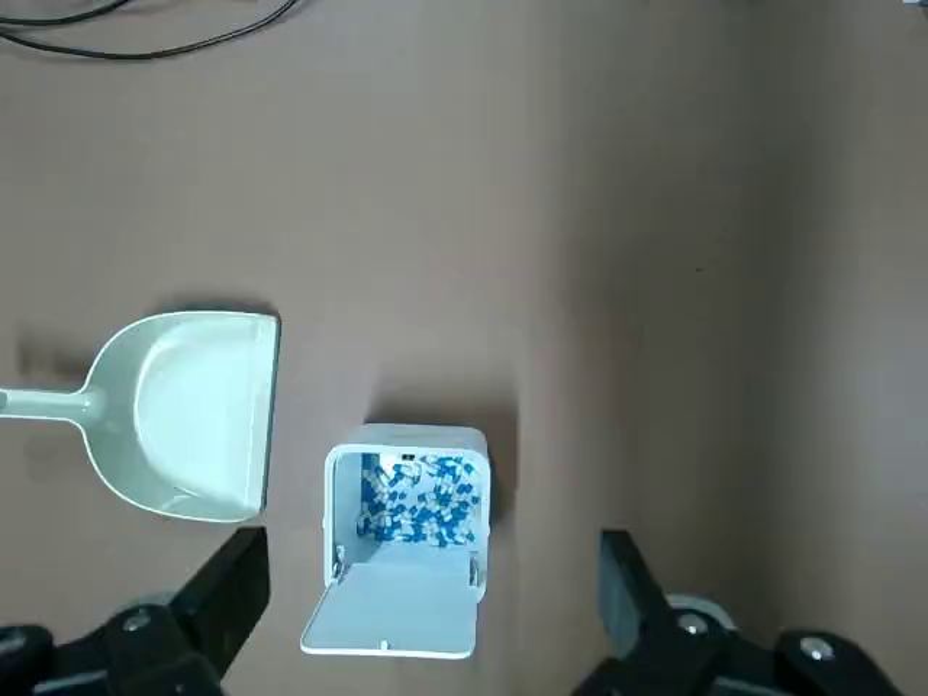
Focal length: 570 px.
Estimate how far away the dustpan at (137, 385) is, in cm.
59.9
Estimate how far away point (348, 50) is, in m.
0.585
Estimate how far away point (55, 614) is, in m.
0.650
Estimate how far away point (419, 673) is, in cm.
64.3
